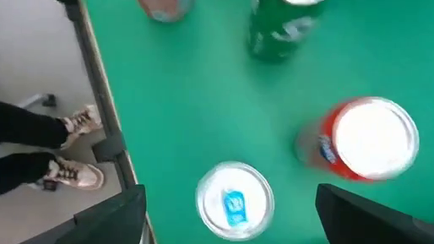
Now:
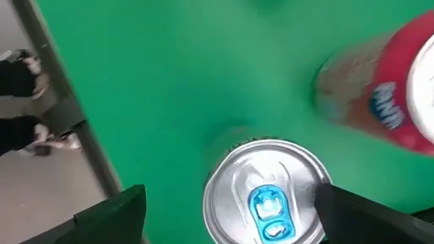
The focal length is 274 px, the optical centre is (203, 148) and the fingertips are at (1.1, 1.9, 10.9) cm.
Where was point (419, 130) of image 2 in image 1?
[346, 164]
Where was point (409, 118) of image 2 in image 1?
[339, 157]
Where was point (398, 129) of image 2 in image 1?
[336, 163]
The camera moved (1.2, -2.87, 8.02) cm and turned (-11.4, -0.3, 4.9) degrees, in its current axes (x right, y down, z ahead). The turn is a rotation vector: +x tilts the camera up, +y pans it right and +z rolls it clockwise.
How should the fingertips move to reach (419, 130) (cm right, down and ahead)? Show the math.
Match in image 1: (346, 164)
Lens distortion: small
With the camera's turn undone = (346, 164) rotated by (11.4, 0.3, -4.9) degrees = (348, 97)
Disparity in x = 348 - 419 = -71 px
Pixels from centre = 348 - 203 = 145 px
Depth = (focal length × move right - pixels from centre × move ahead) / disparity = (274 × 1.2 - 145 × 8.02) / (-71) = (328.8 - 1162.9) / (-71) = -834.1 / (-71) = 11.7 cm
Right of the camera ≈ 9.4 cm
Down from the camera ≈ -0.8 cm
Offset = (right, down, depth) - fingertips = (9.4, -0.8, 11.7) - (1.1, 1.9, 10.9) = (8.3, -2.7, 0.8) cm
Between the fingers? no
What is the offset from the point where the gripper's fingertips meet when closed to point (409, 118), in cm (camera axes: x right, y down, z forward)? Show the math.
Match in image 1: (339, 157)
Lens distortion: small
With the camera's turn undone = (339, 157) rotated by (11.4, 0.3, -4.9) degrees = (341, 90)
Disparity in x = 341 - 409 = -68 px
Pixels from centre = 341 - 203 = 138 px
Depth = (focal length × move right - pixels from centre × move ahead) / disparity = (274 × 1.2 - 138 × 8.02) / (-68) = (328.8 - 1106.76) / (-68) = -777.96 / (-68) = 11.4 cm
Right of the camera ≈ 8.7 cm
Down from the camera ≈ -1.3 cm
Offset = (right, down, depth) - fingertips = (8.7, -1.3, 11.4) - (1.1, 1.9, 10.9) = (7.6, -3.2, 0.5) cm
Between the fingers? no
